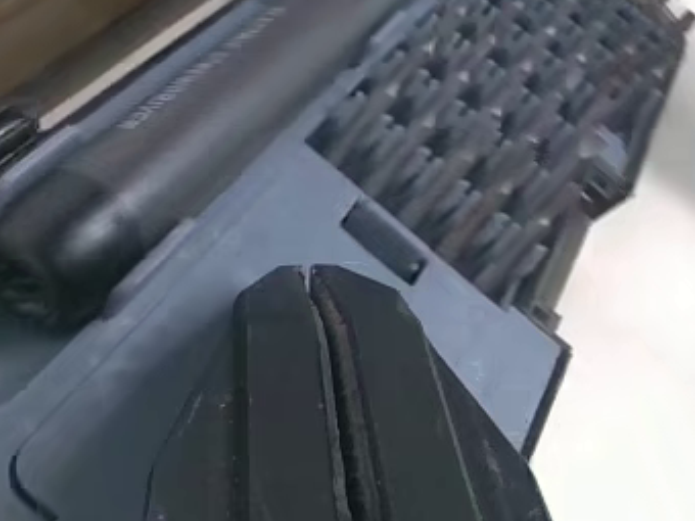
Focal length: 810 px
Estimate how far from the lens the driver handle @ 234,82 is. Measure in cm. No need to be exact.
Answer: about 13 cm
Next: depth of the point at 395,74 minus depth of the point at 348,405. Measure in cm. No need to be exact.
Answer: about 9 cm
Which is closer to the camera if you compare the point at 236,266 and the point at 178,505?
Answer: the point at 178,505
how far apart the point at 395,74 and the driver handle @ 234,82
Measure in cm. No need to be exact.
Answer: about 4 cm
please estimate depth for the point at 72,219
Measure in cm. No need to be exact.
Answer: about 10 cm
Which sits in front relative to the camera, the point at 184,86 or the point at 338,352?
Answer: the point at 338,352
